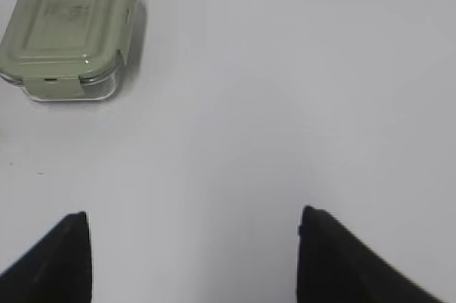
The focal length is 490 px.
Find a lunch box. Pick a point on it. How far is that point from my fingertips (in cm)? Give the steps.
Where the fingertips would meet: at (193, 246), depth: about 12.1 cm
Lunch box: at (69, 28), depth: about 41.6 cm
Forward = object depth - fingertip depth = 41.6 - 12.1 = 29.5 cm
Right of the fingertips: about -10.7 cm
Down from the fingertips: about -12.1 cm
Distance = sqrt(forward^2 + right^2 + down^2) = sqrt(29.5^2 + (-10.7)^2 + (-12.1)^2) = 33.6 cm
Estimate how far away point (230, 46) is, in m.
0.468
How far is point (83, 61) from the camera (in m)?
0.393
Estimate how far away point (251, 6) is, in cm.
49.7
